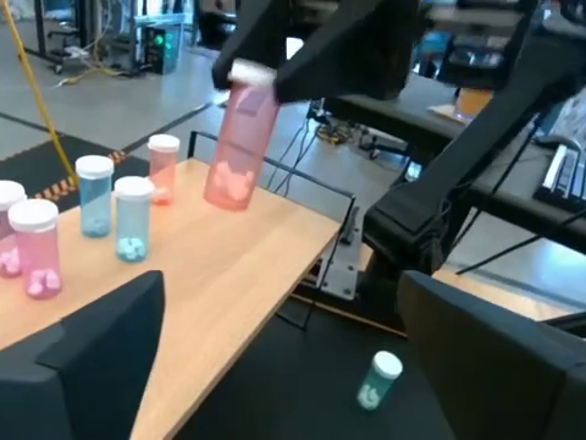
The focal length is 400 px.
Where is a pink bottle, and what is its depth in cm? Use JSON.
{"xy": [241, 139], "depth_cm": 18.0}
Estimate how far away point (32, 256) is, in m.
0.240
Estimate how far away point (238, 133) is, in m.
0.179
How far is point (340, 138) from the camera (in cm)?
360.8
